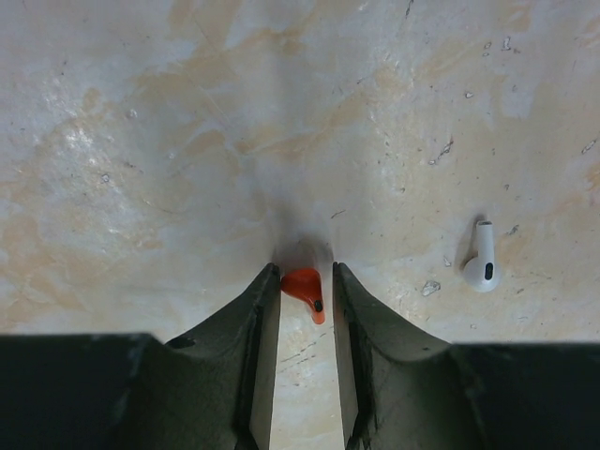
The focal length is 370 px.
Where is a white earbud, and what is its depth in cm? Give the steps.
Pixel: (482, 272)
Endpoints: (481, 220), (481, 292)
Size in the image = 292 - 220 = 72 px
Actual size: about 3.2 cm
Depth = focal length * actual size / size in the image = 370 * 3.2 / 72 = 16.4 cm
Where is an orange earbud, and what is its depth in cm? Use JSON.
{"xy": [301, 283], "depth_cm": 15.0}
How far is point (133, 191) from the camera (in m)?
0.128
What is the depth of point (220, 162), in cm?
12.7
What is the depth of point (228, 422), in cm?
6.3
